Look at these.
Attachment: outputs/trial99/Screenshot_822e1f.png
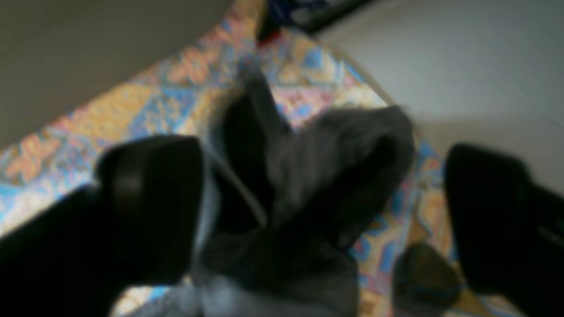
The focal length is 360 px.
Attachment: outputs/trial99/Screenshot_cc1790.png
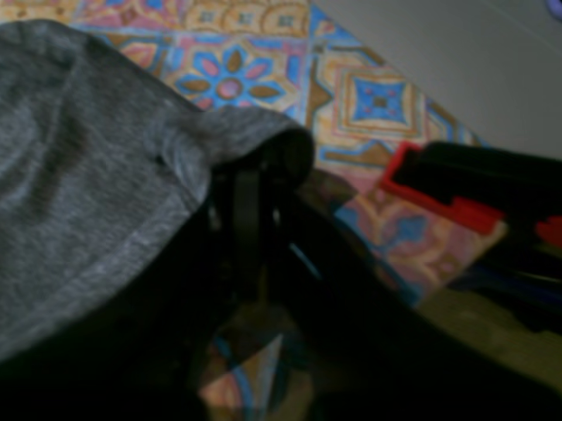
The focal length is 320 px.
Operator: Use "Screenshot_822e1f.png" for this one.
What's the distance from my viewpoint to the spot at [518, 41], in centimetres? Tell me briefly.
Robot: It's 29.5 cm away.
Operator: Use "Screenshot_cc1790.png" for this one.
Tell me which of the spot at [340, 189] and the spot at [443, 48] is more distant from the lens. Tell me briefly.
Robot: The spot at [443, 48], it's more distant.
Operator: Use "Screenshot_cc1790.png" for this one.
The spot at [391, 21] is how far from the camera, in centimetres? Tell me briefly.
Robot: 21.5 cm from the camera.
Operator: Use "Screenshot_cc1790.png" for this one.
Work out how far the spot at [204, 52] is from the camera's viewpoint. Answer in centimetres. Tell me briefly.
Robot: The spot at [204, 52] sits about 21.0 cm away.
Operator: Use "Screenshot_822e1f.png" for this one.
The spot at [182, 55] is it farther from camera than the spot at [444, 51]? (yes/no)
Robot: Yes
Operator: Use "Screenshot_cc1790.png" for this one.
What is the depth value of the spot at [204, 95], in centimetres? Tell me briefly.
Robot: That's 19.7 cm.
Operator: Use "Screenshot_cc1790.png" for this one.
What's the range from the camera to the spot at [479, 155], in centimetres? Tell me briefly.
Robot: Depth: 14.1 cm.
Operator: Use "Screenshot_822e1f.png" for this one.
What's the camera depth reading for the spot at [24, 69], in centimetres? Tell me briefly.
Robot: Close to 46.5 cm.
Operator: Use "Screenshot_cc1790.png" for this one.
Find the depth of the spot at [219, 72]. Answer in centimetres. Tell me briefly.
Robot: Estimated at 20.3 cm.
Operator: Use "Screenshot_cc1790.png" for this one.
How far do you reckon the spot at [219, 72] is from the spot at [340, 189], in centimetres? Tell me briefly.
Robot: approx 11.0 cm
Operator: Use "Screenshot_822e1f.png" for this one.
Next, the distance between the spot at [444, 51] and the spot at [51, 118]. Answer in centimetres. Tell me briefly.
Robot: Approximately 48.9 cm.
